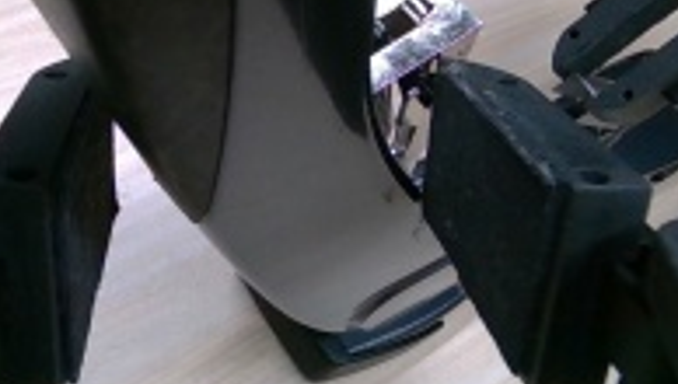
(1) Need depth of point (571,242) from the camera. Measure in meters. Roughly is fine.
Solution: about 0.08 meters
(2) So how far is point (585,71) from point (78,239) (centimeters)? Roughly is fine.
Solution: about 19 centimeters
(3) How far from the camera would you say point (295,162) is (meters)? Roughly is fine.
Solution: about 0.10 meters
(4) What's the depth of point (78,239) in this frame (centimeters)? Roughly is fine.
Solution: about 9 centimeters
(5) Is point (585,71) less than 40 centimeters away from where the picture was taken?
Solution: yep
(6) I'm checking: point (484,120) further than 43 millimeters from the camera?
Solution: yep
